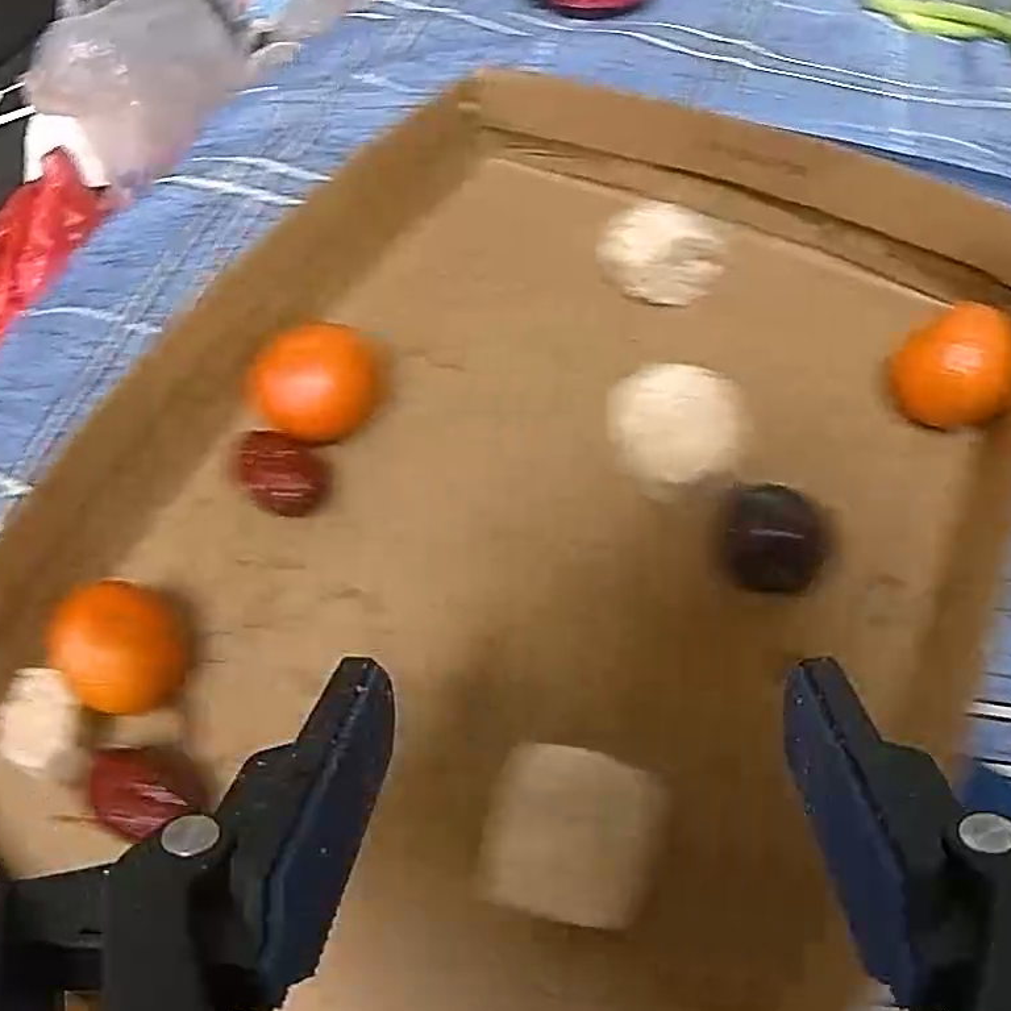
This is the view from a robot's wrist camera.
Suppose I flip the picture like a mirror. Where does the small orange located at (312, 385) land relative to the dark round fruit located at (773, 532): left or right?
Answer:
right
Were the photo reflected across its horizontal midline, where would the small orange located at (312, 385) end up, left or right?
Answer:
left
